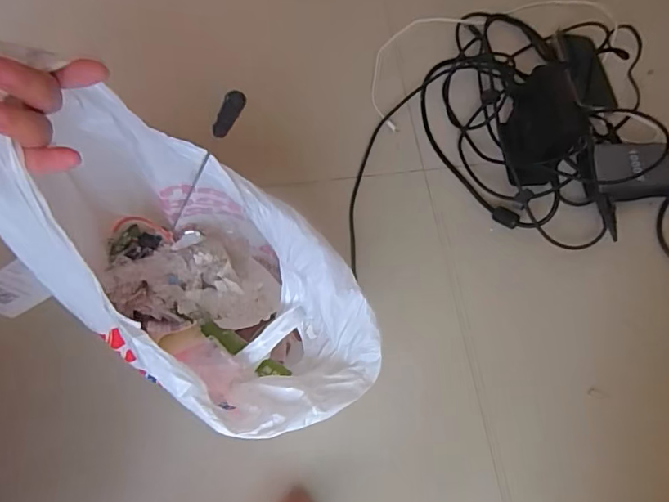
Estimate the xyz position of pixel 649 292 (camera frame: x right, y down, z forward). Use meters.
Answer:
(0.426, 0.056, 0.624)

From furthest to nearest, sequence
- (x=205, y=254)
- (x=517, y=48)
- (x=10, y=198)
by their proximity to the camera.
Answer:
(x=517, y=48), (x=205, y=254), (x=10, y=198)

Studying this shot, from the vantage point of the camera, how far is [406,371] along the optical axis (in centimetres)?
64.1

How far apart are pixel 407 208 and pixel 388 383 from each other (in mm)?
247

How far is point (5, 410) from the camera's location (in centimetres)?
56.1

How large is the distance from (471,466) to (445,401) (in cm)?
8.5

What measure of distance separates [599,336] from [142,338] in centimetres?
55.7

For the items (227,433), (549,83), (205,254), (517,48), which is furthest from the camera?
(517,48)

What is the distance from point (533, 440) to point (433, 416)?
12.5 centimetres

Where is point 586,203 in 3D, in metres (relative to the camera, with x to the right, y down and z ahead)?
(0.361, -0.067, 0.672)

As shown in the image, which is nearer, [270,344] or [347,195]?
[270,344]

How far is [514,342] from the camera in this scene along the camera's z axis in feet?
2.037

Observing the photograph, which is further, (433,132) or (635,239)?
(433,132)

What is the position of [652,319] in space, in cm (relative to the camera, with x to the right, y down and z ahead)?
(42.4, 9.1, 61.3)

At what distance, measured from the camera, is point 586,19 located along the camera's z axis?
2.706 feet

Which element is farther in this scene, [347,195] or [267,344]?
[347,195]

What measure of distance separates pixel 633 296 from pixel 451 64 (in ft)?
1.439

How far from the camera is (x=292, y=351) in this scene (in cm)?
51.6

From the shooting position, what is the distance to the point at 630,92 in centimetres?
78.8

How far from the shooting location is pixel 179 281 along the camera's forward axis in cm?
47.5

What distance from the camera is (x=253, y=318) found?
47.1cm

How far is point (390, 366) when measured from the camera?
0.647 m

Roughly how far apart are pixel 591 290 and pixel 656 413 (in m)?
0.168
